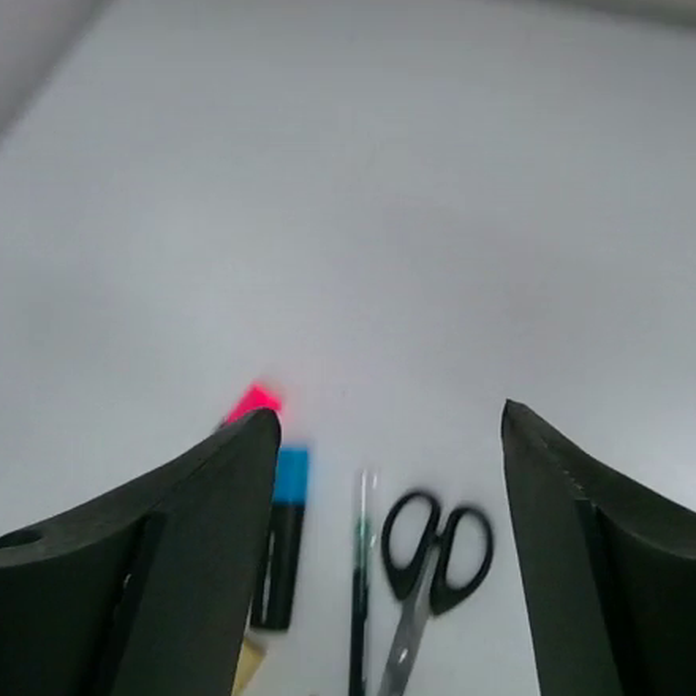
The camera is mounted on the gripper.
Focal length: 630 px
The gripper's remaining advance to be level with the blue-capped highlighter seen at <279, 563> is 5.1 centimetres.
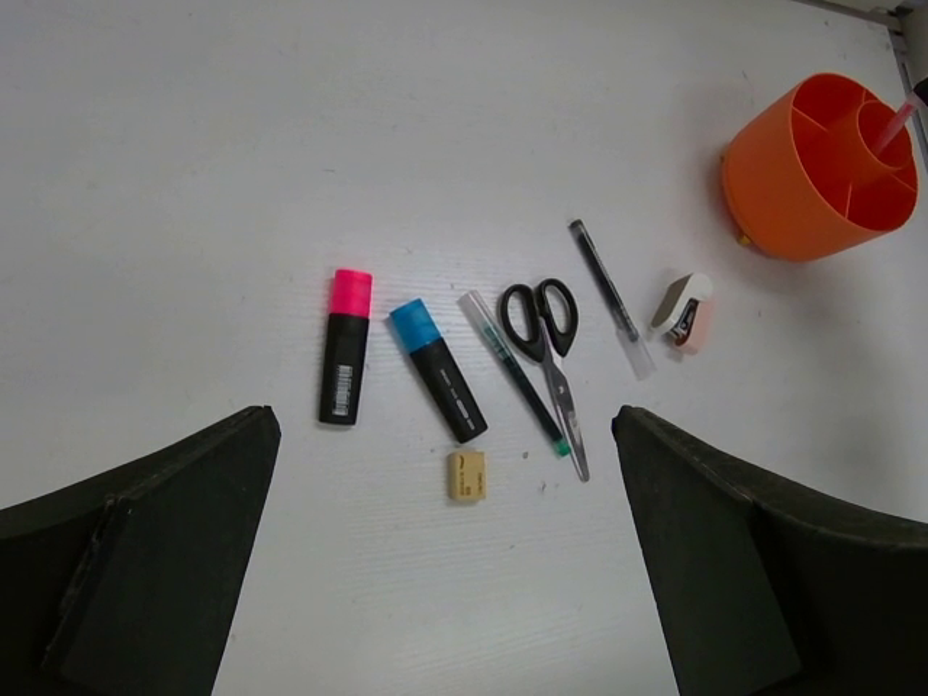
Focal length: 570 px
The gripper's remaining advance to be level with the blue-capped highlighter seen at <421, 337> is 17.4 centimetres.
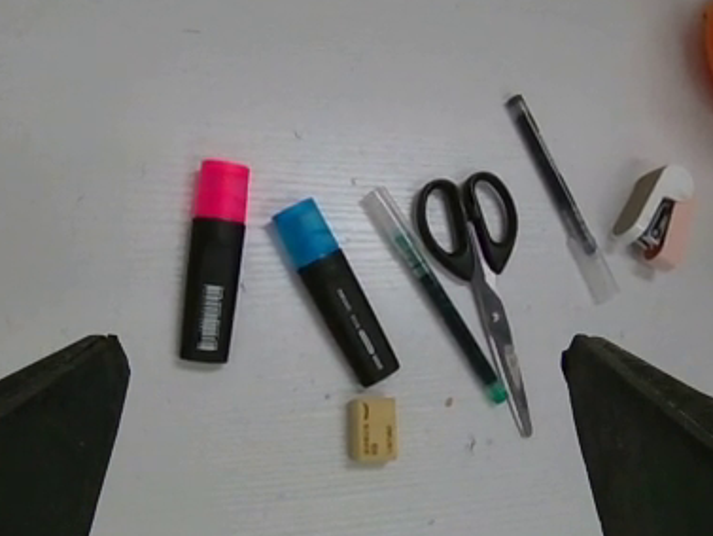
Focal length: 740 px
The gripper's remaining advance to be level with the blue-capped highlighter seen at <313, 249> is 17.3 centimetres.
